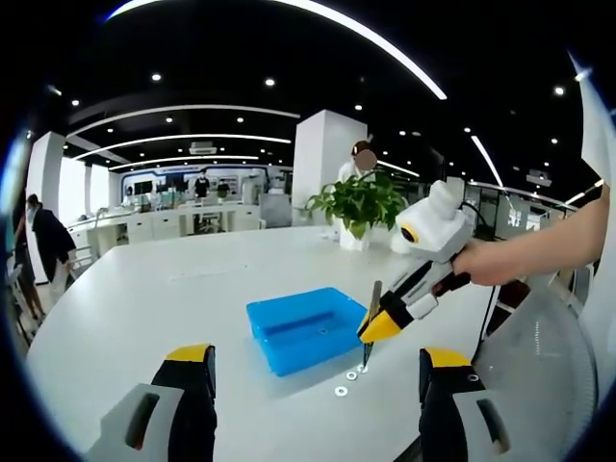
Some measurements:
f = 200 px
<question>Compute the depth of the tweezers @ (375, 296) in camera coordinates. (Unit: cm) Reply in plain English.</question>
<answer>From where the picture was taken, the tweezers @ (375, 296) is about 22.9cm away.</answer>
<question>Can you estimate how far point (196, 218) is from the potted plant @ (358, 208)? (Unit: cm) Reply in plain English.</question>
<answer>The vector from the potted plant @ (358, 208) to point (196, 218) has a length of 451.7cm.</answer>
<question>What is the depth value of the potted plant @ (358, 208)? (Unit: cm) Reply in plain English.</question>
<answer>The potted plant @ (358, 208) is at a depth of 72.1cm.</answer>
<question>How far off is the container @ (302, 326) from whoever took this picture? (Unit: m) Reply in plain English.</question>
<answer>The container @ (302, 326) is at a depth of 0.336m.</answer>
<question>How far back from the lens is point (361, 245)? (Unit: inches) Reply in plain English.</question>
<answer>The range from the camera to point (361, 245) is 33.2in.</answer>
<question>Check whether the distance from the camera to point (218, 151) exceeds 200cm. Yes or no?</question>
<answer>yes</answer>
